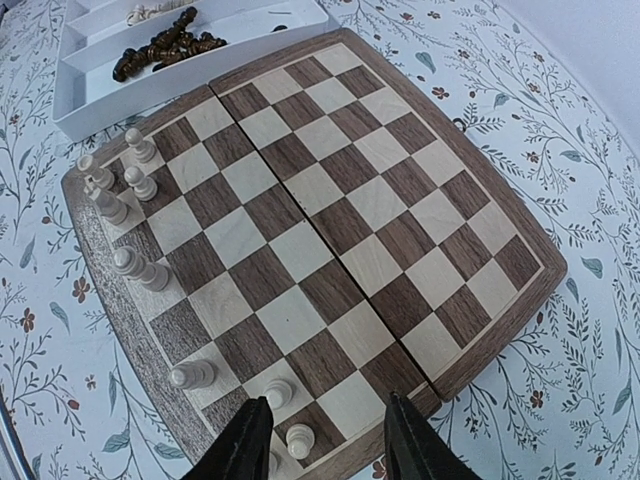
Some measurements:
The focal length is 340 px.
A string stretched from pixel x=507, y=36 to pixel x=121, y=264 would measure 18.6 in.
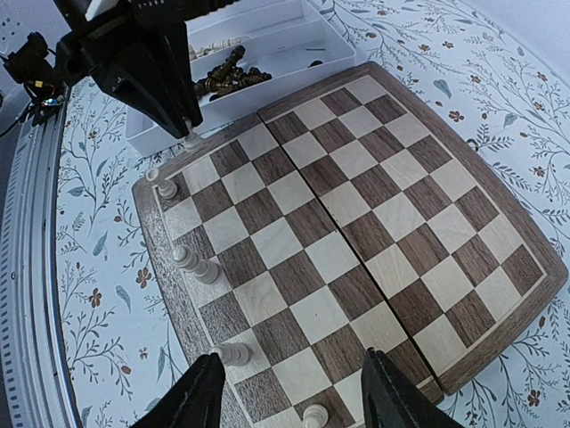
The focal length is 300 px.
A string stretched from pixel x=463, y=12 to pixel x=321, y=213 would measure 17.6 in.
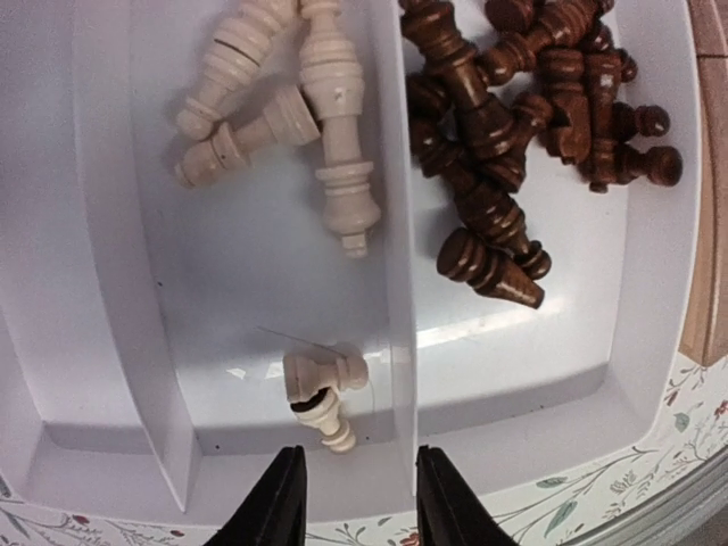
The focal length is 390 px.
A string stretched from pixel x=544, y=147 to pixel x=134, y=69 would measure 5.4 in.
